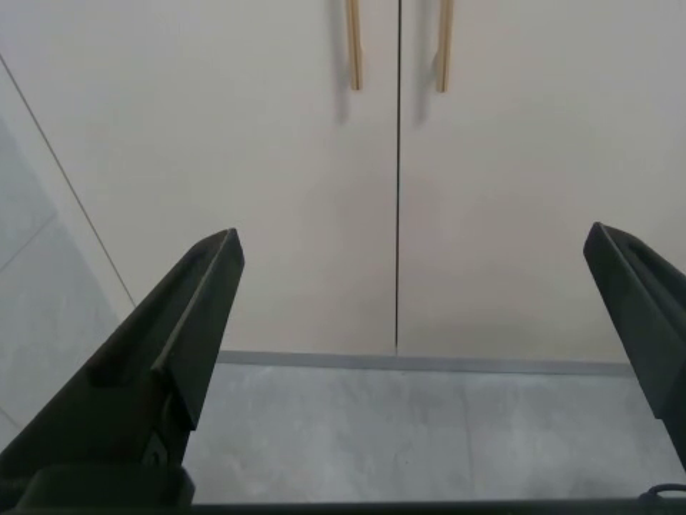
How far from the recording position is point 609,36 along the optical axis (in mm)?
384

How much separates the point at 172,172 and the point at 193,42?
0.15 meters

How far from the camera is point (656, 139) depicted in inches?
17.21

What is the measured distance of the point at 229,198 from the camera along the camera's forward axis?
55.3 centimetres

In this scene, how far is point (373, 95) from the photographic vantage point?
44.9 cm

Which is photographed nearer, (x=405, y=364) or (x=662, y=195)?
(x=662, y=195)

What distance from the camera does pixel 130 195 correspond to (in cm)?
56.9

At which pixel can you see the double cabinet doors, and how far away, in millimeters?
[398,170], 504 millimeters

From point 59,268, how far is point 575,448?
795mm

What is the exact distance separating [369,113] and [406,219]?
0.14 m

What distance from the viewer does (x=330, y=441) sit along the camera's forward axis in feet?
2.41

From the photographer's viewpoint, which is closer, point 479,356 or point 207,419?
point 479,356

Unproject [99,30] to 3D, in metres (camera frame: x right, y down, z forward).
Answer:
(-0.227, -0.212, 0.445)

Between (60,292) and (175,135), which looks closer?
(175,135)

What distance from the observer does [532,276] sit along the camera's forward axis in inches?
22.72

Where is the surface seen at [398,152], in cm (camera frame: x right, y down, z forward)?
(5.9, -11.1, 48.9)

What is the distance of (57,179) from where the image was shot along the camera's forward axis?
22.42 inches

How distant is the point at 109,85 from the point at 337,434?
578 mm
